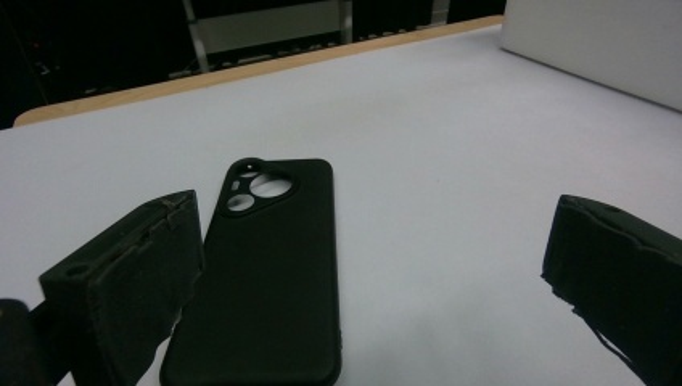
Question: How much farther than the surface at 419,206 is the surface at 282,94 from the camera?
A. 141mm B. 239mm
Answer: A. 141mm

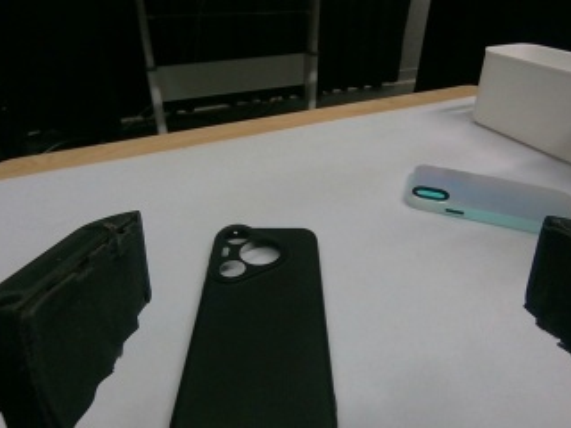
Question: How much farther than the surface at 463,148 is the surface at 143,31 from the camera?
A. 2790mm B. 1715mm C. 1054mm D. 4538mm
Answer: C. 1054mm

